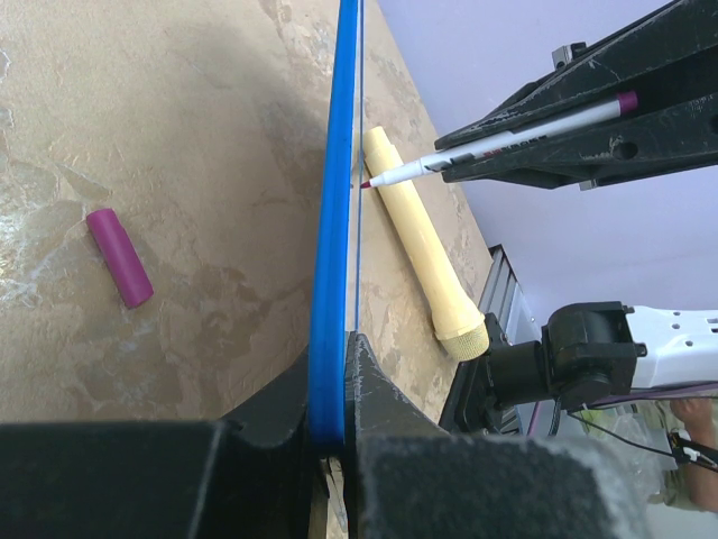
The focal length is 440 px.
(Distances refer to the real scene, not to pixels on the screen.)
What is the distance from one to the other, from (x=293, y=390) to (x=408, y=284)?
325mm

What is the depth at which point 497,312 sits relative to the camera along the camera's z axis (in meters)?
0.604

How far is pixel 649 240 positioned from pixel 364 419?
2.301 feet

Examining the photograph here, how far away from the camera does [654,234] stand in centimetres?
63.1

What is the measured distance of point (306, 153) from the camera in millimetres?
335

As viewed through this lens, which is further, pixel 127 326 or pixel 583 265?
pixel 583 265

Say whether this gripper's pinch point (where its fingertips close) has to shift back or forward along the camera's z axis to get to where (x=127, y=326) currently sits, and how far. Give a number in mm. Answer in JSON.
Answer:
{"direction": "forward", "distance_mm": 33}

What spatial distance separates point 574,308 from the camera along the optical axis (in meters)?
0.428

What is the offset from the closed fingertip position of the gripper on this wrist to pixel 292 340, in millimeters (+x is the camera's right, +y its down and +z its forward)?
(-36, 16, 111)

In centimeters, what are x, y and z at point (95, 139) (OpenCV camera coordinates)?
(-12.2, -6.0, 19.5)

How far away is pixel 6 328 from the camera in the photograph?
0.147m

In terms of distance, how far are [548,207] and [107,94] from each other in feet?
2.002

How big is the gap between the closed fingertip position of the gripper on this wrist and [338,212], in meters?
0.078

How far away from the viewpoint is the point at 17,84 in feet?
0.571

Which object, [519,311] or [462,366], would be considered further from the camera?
[519,311]

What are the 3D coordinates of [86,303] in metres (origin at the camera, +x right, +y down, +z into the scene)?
(-0.110, 0.012, 0.171)

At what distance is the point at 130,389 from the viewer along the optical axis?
17.5 centimetres

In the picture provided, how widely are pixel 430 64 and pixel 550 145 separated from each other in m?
0.500

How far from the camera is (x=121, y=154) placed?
20.3 centimetres

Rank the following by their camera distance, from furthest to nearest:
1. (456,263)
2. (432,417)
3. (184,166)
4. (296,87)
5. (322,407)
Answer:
1. (456,263)
2. (432,417)
3. (296,87)
4. (184,166)
5. (322,407)

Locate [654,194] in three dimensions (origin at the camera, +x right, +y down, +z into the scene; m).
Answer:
(0.406, -0.110, 0.609)

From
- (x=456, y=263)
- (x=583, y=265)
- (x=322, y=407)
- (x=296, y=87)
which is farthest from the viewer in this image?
(x=583, y=265)

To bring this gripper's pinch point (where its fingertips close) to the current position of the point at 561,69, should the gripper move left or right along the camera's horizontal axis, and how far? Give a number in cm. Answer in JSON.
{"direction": "right", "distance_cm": 9.9}

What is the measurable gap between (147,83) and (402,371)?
0.265 metres

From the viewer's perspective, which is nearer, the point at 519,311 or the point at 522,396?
the point at 522,396

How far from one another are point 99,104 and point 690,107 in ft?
0.837

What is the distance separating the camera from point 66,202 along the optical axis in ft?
0.577
